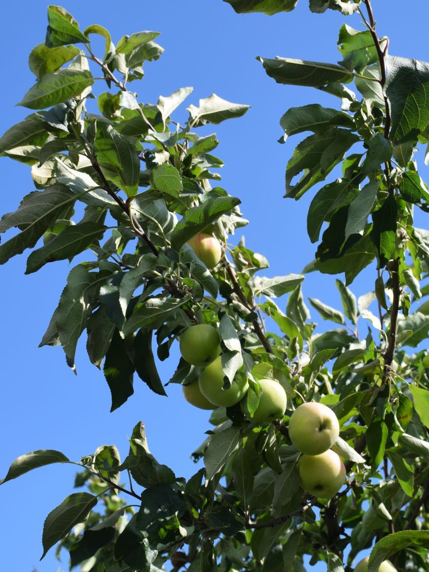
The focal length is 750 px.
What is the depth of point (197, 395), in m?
2.605
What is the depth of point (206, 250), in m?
2.545
